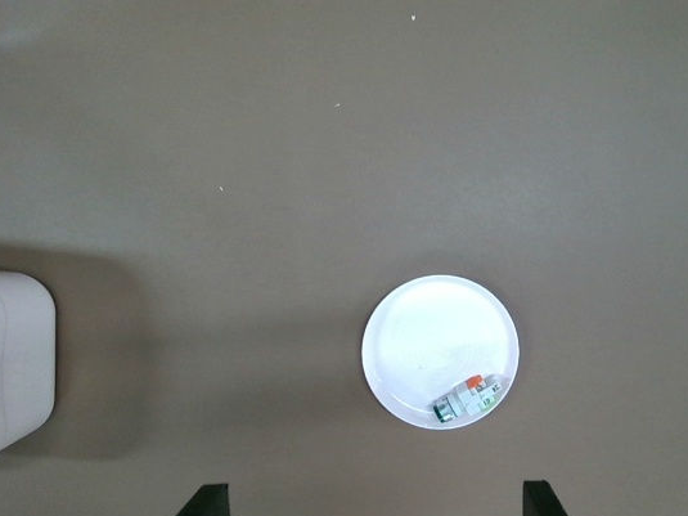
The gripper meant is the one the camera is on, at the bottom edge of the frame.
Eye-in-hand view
Question: Looking down from my wrist, is the small white plate at (439, 331) off to my left?
A. No
B. Yes
Answer: A

Question: What's the distance from my viewpoint to the small white plate at (439, 331)?
A. 23.4 in
B. 39.4 in
Answer: A

